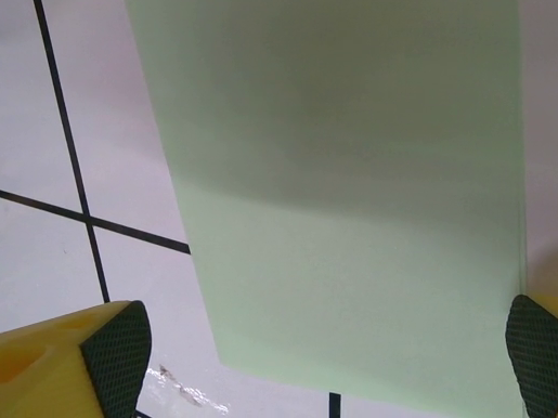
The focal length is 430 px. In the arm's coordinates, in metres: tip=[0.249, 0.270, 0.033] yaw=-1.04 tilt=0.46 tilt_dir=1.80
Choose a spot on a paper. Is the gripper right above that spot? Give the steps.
Paper: at (340, 147)
Where the gripper would land: (364, 266)
Offset right in the picture ≈ -0.006 m
Offset up in the picture ≈ 0.033 m
Picture right, in the arm's axes = (cos(yaw), sin(yaw)) = (cos(-1.04), sin(-1.04)) = (0.506, -0.862)
Picture up, in the arm's axes = (-sin(yaw), cos(yaw)) = (0.862, 0.506)
Move = offset right · picture right + offset up · picture up = -0.006 · (0.506, -0.862) + 0.033 · (0.862, 0.506) = (0.025, 0.022) m
Target = tip + move = (0.249, 0.270) + (0.025, 0.022) = (0.274, 0.292) m
Length of the move = √(0.025² + 0.022²) = 0.033 m
Lined up (within 0.02 m)? 0.033 ≥ 0.02, so no
